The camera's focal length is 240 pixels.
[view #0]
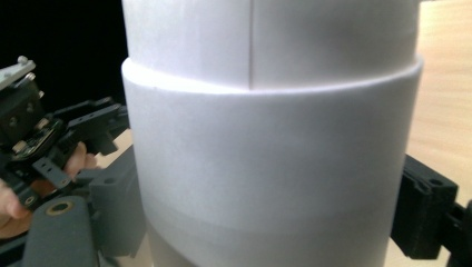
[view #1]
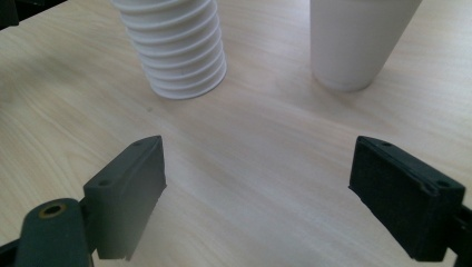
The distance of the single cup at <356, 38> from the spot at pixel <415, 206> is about 0.150m.
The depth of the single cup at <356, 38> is 0.180m.
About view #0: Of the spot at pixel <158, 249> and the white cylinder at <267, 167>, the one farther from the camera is the spot at pixel <158, 249>.
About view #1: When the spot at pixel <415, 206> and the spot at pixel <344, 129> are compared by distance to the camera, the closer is the spot at pixel <415, 206>.
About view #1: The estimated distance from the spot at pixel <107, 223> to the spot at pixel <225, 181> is 0.120m.
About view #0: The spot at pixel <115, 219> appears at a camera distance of 0.067m.
